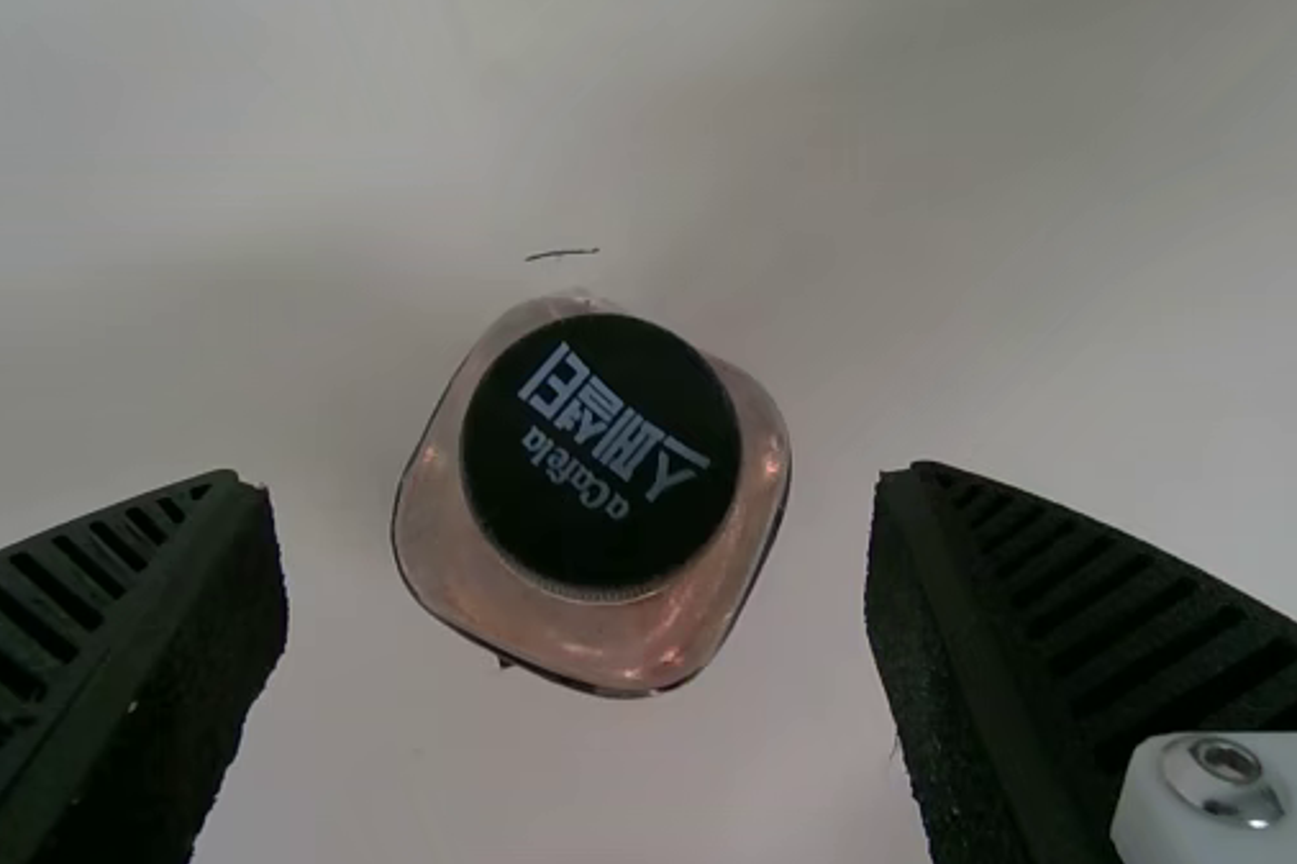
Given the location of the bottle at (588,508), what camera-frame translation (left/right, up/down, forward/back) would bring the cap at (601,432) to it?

Left: 0.2 cm, down: 1.0 cm, back: 0.3 cm

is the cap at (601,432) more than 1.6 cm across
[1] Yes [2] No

[1]

